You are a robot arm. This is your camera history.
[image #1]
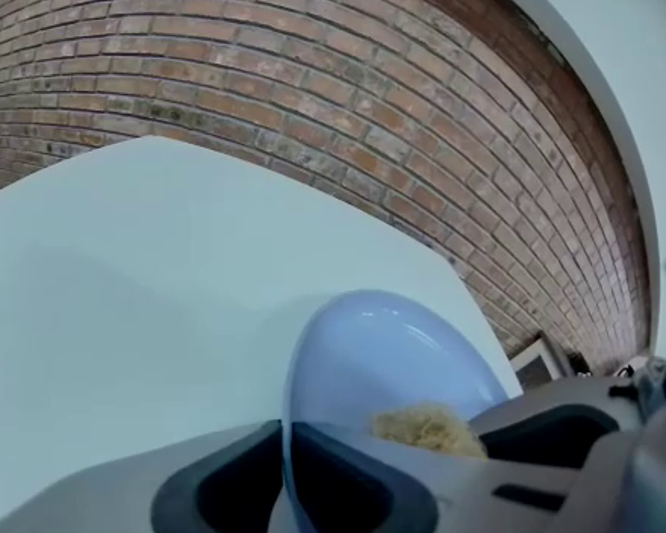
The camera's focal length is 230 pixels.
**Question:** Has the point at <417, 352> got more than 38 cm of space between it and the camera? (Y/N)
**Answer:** N

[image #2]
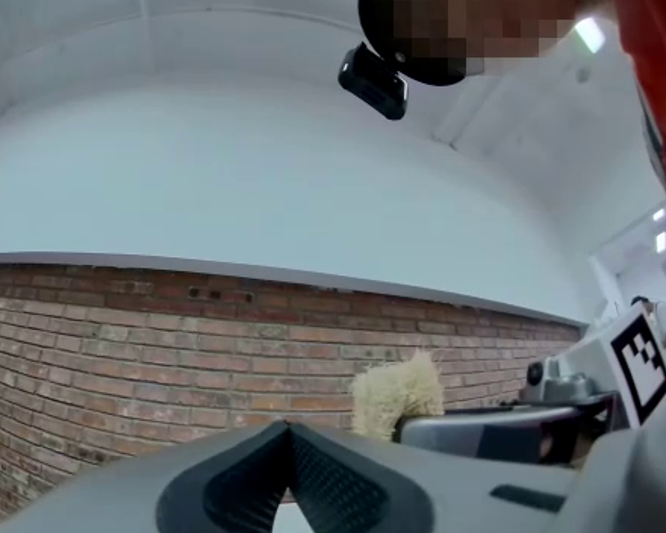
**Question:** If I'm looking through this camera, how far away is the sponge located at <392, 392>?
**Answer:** around 12.0 cm

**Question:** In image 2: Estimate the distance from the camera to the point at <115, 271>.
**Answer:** around 61.5 cm

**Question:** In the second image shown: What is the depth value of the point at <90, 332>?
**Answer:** around 48.2 cm

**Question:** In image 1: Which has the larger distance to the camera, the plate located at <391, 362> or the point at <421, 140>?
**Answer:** the point at <421, 140>

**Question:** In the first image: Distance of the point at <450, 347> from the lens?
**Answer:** around 22.0 cm

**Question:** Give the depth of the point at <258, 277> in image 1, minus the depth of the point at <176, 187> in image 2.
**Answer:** -52.4 cm

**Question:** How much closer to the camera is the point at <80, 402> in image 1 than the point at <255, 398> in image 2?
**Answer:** 53.6 cm

